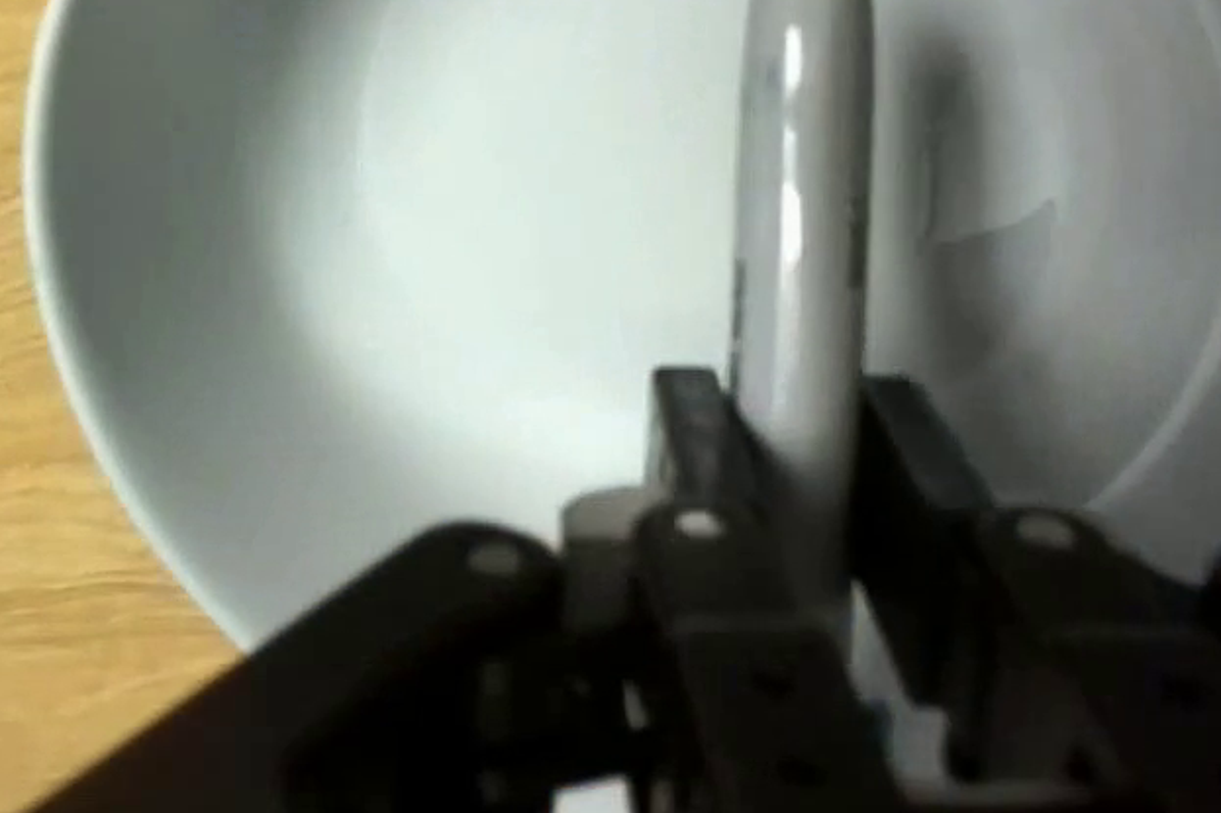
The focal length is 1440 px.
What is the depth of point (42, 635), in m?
0.34
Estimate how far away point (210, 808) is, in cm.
9.1
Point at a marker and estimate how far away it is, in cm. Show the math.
Location: (804, 122)
Edge pixels: (736, 232), (865, 236)
Size in pixels = √((865 − 736)² + (236 − 232)²) = 129 px
Actual size ≈ 1.4 cm
Depth = focal length × actual size ÷ size in pixels = 1440 × 1.4 ÷ 129 = 15.6 cm
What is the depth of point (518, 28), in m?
0.22
